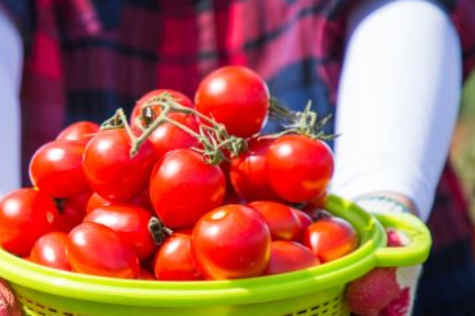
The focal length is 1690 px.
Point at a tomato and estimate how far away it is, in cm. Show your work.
Location: (185, 188)
Endpoints: (164, 223), (202, 156)
Size in the image = √((202 - 164)² + (223 - 156)²) = 77 px
True size ≈ 4.3 cm
Depth = focal length · true size / size in the image = 1690 · 4.3 / 77 = 94.4 cm
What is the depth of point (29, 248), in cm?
96.4
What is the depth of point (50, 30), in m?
1.140
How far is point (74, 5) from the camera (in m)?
1.145
